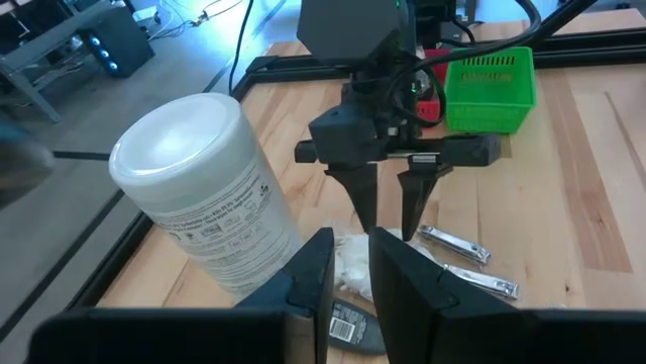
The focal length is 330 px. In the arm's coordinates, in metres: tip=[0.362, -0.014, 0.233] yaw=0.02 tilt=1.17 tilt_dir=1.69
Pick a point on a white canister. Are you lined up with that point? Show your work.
White canister: at (192, 170)
Going straight down, the gripper lands: below the image
Offset right in the image ≈ -0.106 m
Offset up in the image ≈ 0.095 m
Image right, in the arm's axes = (cos(yaw), sin(yaw)) = (cos(0.02), sin(0.02)) = (1.000, 0.020)
Image up, in the arm's axes = (-sin(yaw), cos(yaw)) = (-0.020, 1.000)
Move = offset right × image right + offset up × image up = -0.106 × (1.000, 0.020) + 0.095 × (-0.020, 1.000) = (-0.108, 0.093) m
Target = tip + move = (0.362, -0.014) + (-0.108, 0.093) = (0.254, 0.079) m
Length of the move = √((-0.108)² + 0.093²) = 0.143 m
Lined up (within 0.02 m)? 0.143 ≥ 0.02, so no
